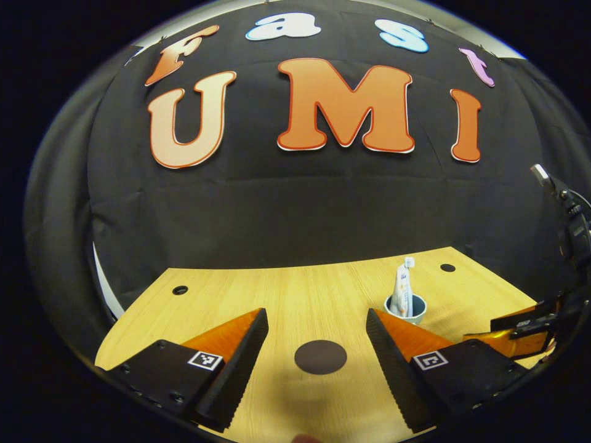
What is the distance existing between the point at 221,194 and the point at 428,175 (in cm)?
64.8

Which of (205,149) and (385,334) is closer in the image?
(385,334)

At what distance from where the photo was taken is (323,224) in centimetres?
59.7

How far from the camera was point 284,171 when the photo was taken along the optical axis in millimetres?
521

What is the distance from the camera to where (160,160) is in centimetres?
48.0

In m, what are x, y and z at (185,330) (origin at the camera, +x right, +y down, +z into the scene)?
(-0.268, 0.282, 0.342)

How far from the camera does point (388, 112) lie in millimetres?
422

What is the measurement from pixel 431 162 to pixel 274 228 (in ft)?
1.83

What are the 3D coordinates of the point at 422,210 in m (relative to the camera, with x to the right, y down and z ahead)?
(0.435, -0.048, 0.581)

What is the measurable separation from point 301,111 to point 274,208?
318mm

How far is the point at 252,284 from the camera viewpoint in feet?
1.81

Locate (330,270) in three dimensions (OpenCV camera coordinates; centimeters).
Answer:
(10.9, 17.8, 60.5)

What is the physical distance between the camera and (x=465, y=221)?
606 millimetres

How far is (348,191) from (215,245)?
0.46m

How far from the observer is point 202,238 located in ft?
1.95

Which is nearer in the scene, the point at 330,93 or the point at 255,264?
the point at 330,93

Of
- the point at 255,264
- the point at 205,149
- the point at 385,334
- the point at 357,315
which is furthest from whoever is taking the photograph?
the point at 255,264

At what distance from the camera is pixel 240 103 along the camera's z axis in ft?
1.40

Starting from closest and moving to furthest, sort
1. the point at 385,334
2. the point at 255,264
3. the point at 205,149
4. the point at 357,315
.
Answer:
the point at 385,334
the point at 357,315
the point at 205,149
the point at 255,264

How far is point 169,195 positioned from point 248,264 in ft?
1.21

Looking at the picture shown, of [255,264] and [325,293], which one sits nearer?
[325,293]

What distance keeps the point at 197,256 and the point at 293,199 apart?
15.87 inches

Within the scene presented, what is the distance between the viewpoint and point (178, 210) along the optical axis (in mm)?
549
